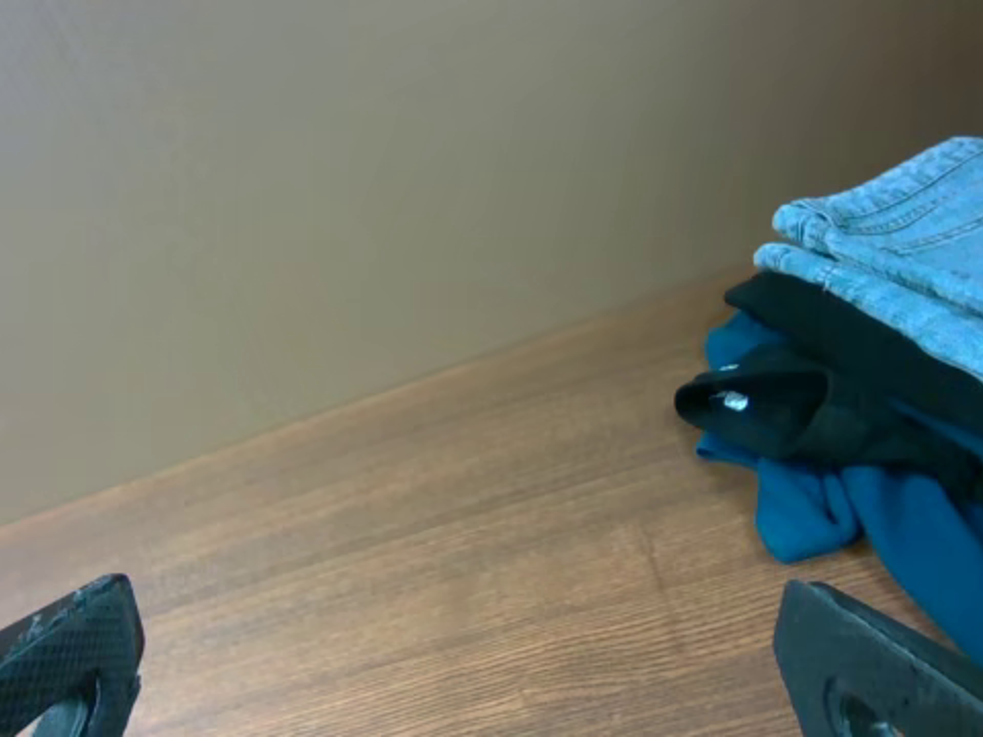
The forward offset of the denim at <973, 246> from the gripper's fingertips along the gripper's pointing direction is 303 mm.
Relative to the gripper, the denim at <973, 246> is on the right.
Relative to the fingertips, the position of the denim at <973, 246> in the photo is higher.
